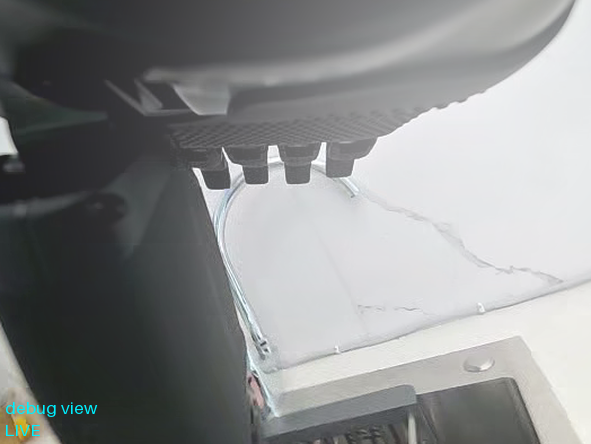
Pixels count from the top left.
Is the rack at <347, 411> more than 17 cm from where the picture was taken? yes
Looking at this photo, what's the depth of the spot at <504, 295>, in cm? 44.4 cm
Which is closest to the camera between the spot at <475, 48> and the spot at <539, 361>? the spot at <475, 48>
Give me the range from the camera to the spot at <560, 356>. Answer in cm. 32.7 cm
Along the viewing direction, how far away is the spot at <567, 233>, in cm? 41.0 cm
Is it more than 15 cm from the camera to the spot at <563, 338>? yes
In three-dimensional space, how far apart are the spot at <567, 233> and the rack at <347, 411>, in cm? 33.2 cm
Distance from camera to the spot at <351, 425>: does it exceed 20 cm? yes
